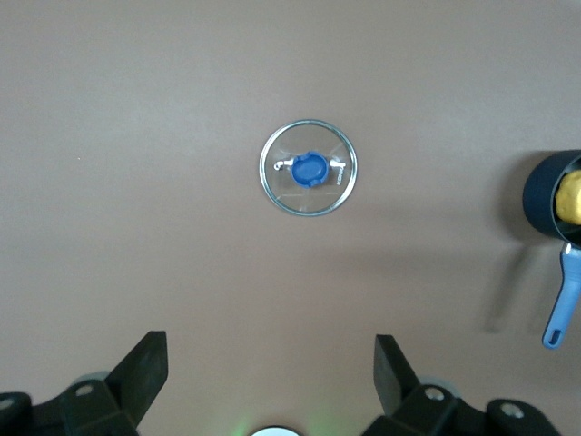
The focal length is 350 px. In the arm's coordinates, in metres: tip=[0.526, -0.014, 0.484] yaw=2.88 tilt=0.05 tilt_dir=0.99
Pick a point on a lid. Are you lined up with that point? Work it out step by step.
Lid: pixel (308, 168)
Going straight down, the gripper lands at: (291, 220)
Gap right in the picture ~ 0.030 m
Gap up in the picture ~ 0.094 m
Picture right, in the arm's axes = (cos(yaw), sin(yaw)) = (cos(2.88), sin(2.88)) = (-0.966, 0.259)
Picture up, in the arm's axes = (-sin(yaw), cos(yaw)) = (-0.259, -0.966)
Move = gap right * picture right + gap up * picture up = 0.030 * (-0.966, 0.259) + 0.094 * (-0.259, -0.966) = (-0.053, -0.083) m
New position = tip + move = (0.526, -0.014) + (-0.053, -0.083) = (0.473, -0.097) m
Distance to move = sqrt((-0.053)**2 + (-0.083)**2) = 0.098 m
Lined up (within 0.02 m)? 0.098 >= 0.02, so no
